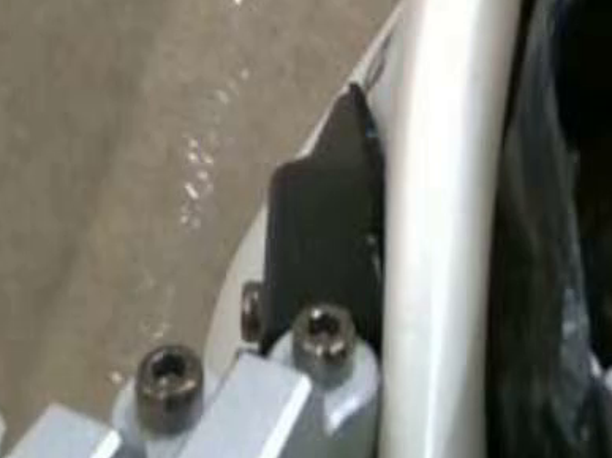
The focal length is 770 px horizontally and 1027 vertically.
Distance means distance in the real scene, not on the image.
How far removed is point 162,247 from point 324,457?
521 millimetres

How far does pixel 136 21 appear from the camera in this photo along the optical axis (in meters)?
0.665

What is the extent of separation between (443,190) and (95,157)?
1.808 ft

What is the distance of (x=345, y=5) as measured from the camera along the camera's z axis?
723 millimetres

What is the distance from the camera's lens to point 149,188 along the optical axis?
61.1 cm

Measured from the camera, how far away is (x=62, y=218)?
0.586 metres

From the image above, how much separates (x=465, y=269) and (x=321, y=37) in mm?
628

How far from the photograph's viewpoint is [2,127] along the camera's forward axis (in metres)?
0.601

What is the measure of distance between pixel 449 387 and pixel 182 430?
3.1cm

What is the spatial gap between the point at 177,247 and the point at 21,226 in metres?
0.116

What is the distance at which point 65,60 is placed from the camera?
2.085ft

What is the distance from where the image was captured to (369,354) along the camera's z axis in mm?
94

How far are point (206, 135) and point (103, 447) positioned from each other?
0.567 meters

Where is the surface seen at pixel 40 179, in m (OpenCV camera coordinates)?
(-0.203, -0.029, 0.594)

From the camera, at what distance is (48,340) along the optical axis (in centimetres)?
55.1

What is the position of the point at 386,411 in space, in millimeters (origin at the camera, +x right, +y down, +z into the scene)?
(9, 16, 90)

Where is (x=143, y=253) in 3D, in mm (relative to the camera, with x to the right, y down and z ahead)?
(-123, 13, 590)

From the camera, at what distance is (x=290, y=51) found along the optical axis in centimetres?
69.1
